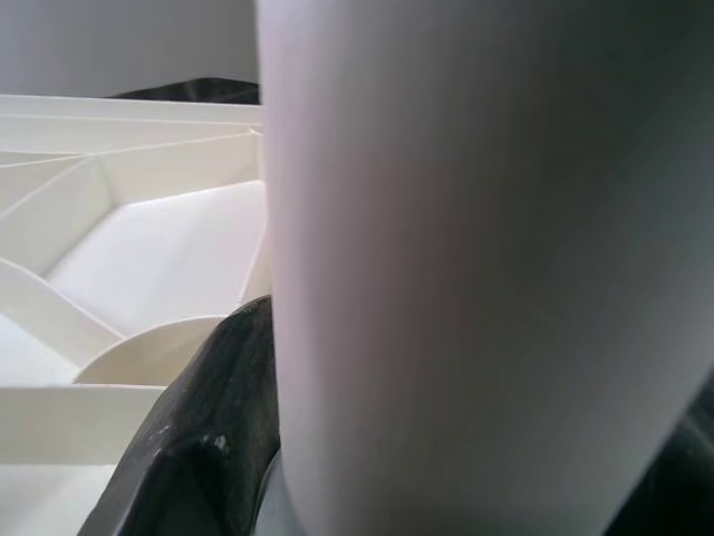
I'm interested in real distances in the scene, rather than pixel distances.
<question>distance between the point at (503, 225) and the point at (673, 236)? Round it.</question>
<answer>2cm.</answer>
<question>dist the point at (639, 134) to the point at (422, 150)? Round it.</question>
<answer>2cm.</answer>
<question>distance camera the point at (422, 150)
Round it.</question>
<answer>5cm.</answer>
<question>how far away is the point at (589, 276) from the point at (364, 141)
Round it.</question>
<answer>3cm.</answer>
